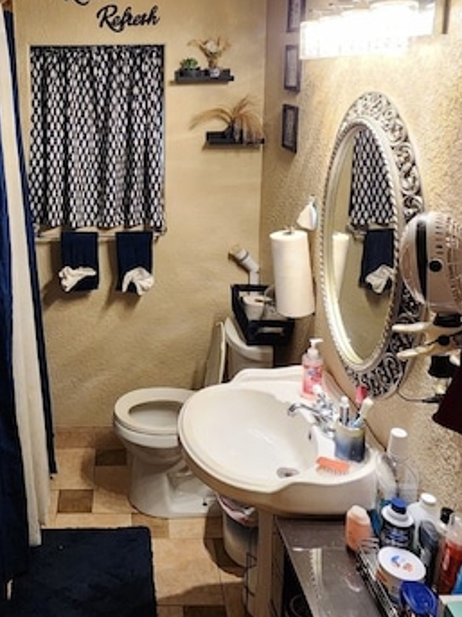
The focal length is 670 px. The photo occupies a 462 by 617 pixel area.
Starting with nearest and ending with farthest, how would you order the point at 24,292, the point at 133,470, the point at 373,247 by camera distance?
the point at 373,247
the point at 24,292
the point at 133,470

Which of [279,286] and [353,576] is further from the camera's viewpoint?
[279,286]

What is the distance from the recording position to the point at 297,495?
1848mm

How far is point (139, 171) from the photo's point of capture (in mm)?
3008

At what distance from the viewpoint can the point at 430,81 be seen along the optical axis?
1540 mm

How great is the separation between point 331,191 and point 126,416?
4.83ft

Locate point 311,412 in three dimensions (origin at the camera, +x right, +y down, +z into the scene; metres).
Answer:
(0.22, 0.28, 2.13)

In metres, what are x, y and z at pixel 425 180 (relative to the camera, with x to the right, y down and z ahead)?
(0.44, -0.31, 1.62)

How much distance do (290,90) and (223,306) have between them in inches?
46.1

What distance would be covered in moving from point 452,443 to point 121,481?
2.00 m

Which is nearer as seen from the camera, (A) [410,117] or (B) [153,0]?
(A) [410,117]

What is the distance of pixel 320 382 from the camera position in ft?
7.56

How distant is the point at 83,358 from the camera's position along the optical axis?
11.0 ft

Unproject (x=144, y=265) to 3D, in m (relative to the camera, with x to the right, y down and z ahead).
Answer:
(-0.42, -0.22, 3.17)

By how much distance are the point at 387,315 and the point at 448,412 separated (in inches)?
19.3

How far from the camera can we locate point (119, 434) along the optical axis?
296cm

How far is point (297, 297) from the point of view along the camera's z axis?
8.18 feet

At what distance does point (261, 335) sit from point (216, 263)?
57 centimetres

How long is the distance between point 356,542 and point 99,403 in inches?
77.2

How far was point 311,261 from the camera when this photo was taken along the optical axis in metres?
2.46

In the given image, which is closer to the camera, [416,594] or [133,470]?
[416,594]

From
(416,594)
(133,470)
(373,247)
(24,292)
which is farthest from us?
(133,470)

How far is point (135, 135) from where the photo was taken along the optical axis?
2.95m
